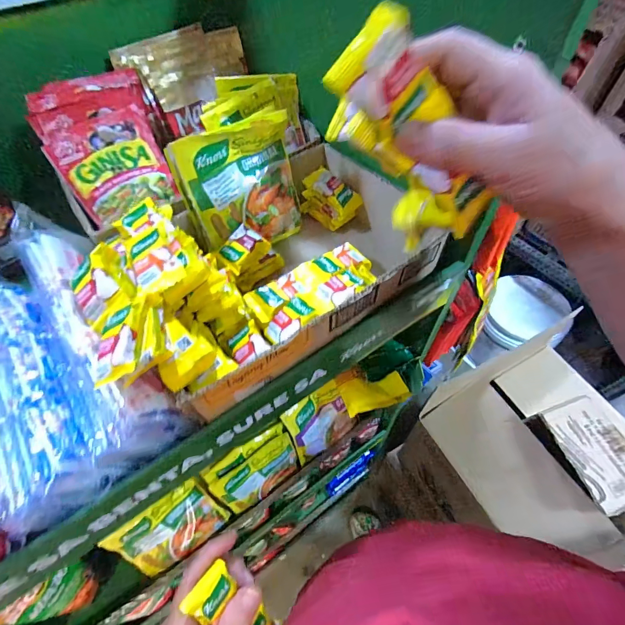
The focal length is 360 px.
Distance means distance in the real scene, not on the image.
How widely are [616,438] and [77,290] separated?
804 mm

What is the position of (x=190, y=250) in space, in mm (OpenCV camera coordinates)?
(-97, -49, 285)

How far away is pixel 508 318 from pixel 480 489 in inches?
26.02

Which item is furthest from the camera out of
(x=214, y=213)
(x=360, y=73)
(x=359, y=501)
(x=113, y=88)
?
(x=359, y=501)

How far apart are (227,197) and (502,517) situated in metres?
0.727

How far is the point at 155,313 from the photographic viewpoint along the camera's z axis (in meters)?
0.233

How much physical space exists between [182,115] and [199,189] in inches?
7.38

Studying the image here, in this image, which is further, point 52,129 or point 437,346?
point 437,346

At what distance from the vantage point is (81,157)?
397 millimetres

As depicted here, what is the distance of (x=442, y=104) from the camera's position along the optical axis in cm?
18.6

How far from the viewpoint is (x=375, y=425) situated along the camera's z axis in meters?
0.757

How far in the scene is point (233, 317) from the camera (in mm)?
322

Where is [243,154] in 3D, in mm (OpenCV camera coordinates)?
(-66, -151, 344)

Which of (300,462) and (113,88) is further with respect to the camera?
(300,462)

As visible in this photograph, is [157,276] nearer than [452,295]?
Yes

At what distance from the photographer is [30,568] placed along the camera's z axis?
0.785ft

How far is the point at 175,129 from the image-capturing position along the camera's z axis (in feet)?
1.499

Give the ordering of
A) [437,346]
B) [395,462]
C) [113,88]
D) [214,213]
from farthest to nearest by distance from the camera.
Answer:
[395,462] → [437,346] → [113,88] → [214,213]

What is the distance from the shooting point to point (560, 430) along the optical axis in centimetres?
60.6

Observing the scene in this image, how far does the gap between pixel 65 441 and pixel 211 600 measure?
156 millimetres

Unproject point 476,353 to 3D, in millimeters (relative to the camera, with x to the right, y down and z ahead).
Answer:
(628, 156, 1373)

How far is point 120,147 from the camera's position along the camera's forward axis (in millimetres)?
410

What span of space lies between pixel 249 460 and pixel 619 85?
118.2cm
